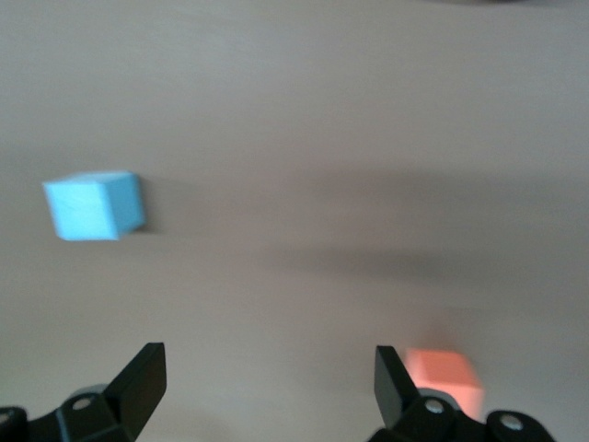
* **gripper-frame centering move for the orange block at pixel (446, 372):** right by 0.19 m / down by 0.14 m
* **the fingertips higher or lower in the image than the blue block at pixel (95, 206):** lower
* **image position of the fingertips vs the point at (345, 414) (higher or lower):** higher
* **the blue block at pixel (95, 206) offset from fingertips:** left by 0.19 m / up by 0.05 m / forward by 0.20 m
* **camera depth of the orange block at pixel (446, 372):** 0.41 m
